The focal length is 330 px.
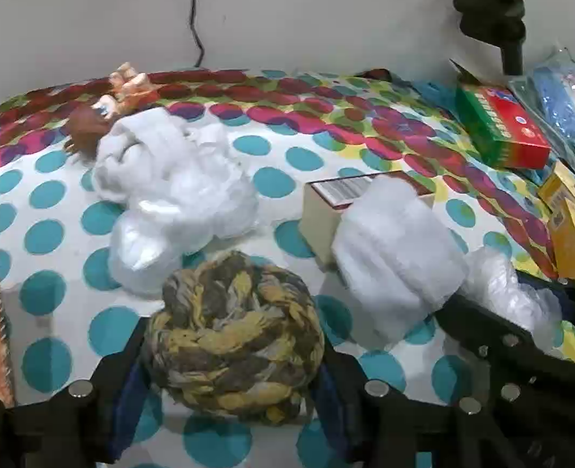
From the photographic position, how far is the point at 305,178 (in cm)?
19.4

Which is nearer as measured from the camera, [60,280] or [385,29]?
[60,280]

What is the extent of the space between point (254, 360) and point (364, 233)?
0.053 metres

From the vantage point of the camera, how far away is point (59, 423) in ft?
0.171

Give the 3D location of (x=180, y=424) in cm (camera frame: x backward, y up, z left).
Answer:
(-9.8, -6.8, 3.5)

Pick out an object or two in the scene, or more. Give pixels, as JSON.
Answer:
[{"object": "yellow-and-grey rope ball", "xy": [236, 338]}]

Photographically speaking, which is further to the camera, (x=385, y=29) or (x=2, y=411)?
(x=385, y=29)

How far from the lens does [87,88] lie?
237 mm

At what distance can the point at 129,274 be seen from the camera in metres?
0.118

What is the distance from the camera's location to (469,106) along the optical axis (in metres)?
0.278

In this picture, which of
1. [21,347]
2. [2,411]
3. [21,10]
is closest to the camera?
[2,411]

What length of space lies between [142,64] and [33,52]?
11.4cm

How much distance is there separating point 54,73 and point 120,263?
25.8 centimetres

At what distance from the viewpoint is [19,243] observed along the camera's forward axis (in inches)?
5.08

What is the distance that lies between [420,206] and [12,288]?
0.176 meters

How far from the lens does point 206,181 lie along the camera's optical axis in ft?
0.441

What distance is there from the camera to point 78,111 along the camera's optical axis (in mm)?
155

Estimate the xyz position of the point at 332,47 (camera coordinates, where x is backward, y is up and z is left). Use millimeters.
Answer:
(-299, 189, -54)
